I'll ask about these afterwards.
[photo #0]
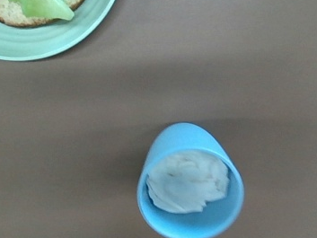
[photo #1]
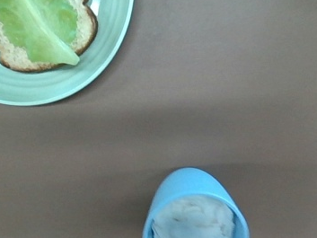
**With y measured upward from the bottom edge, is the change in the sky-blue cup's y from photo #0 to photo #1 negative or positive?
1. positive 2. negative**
2.

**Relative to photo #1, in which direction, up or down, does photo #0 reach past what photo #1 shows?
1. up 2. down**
2.

